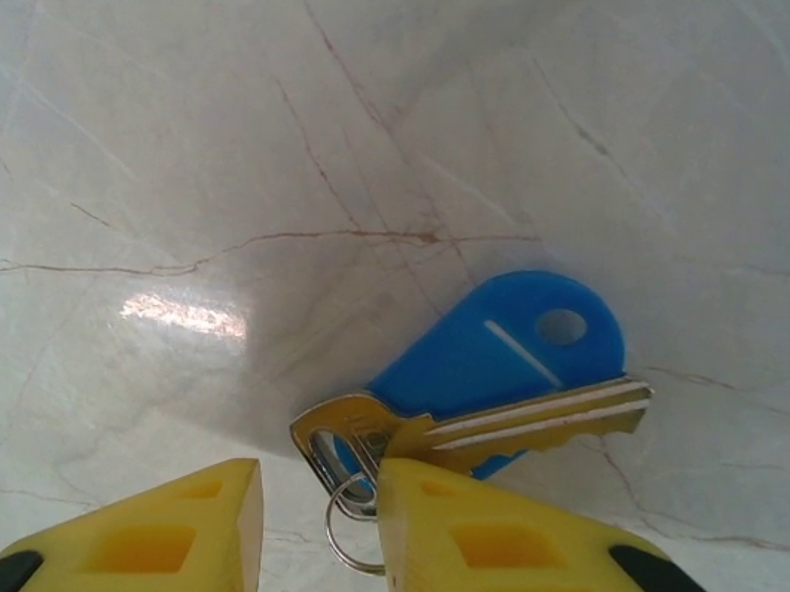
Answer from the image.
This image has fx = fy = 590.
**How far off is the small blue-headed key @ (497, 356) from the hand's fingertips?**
1.4 inches.

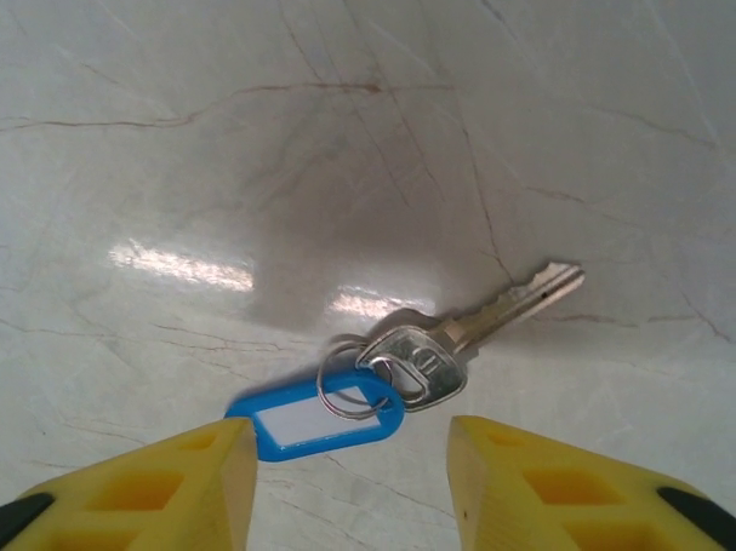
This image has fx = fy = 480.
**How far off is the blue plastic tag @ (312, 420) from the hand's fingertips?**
1.1 inches.

